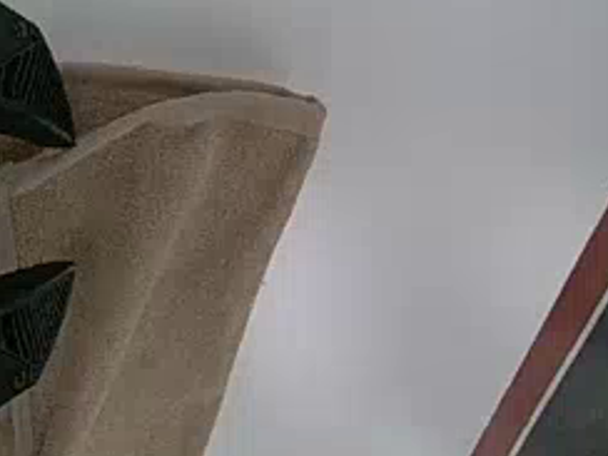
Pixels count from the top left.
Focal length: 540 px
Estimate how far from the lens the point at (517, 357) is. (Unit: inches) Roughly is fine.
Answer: 24
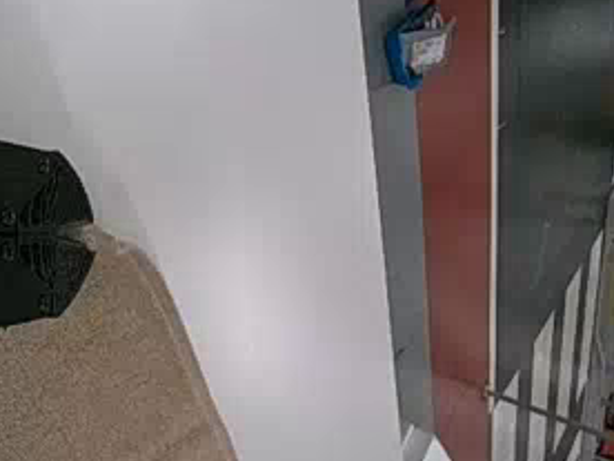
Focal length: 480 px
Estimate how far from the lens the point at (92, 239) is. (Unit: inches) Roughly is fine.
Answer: 9
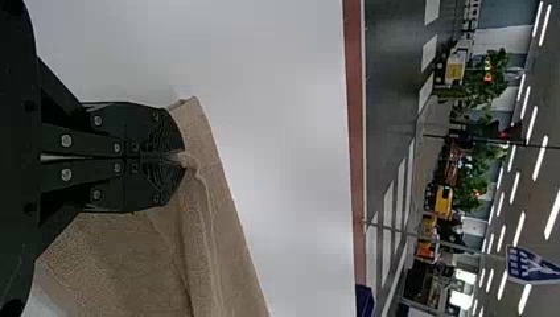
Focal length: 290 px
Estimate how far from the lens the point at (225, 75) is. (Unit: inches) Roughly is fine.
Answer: 13
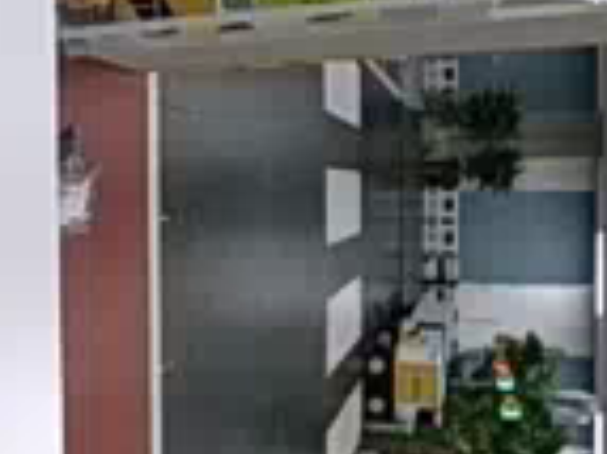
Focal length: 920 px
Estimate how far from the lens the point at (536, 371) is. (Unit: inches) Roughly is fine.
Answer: 404
